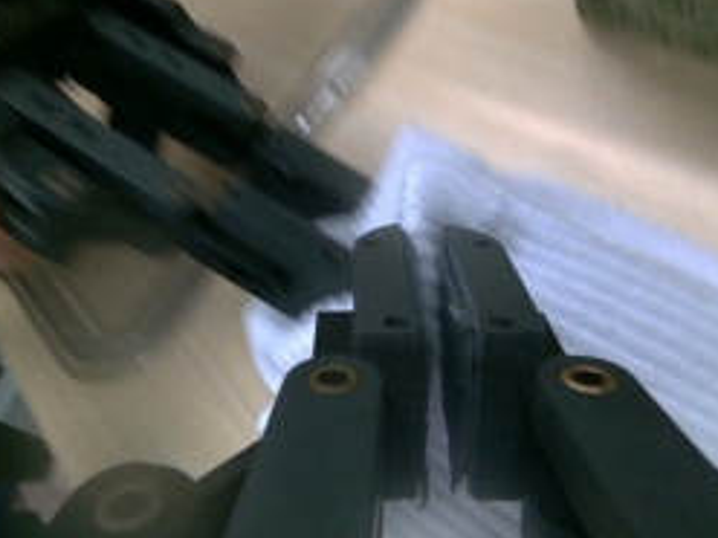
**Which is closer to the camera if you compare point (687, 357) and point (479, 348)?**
point (479, 348)

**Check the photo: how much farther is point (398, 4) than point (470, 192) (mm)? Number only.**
40

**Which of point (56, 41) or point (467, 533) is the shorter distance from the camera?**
point (467, 533)

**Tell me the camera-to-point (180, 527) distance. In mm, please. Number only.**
55

